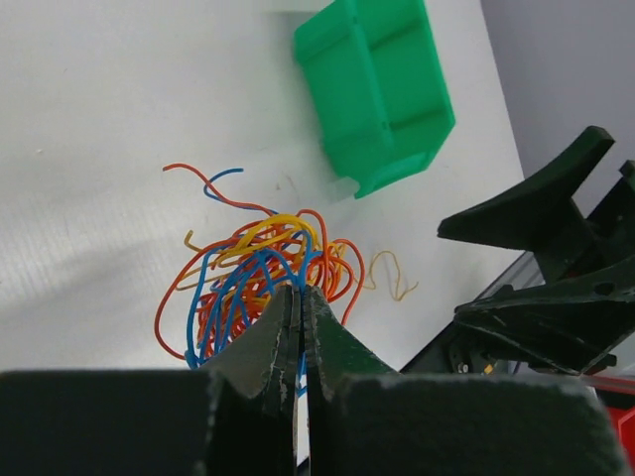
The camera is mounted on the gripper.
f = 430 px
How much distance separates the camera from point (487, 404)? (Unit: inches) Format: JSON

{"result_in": 1.3}

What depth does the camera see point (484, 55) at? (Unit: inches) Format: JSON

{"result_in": 26.7}

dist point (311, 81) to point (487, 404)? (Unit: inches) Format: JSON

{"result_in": 16.8}

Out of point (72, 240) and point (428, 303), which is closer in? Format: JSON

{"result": "point (72, 240)"}

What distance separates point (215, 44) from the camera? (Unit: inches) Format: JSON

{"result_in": 14.3}

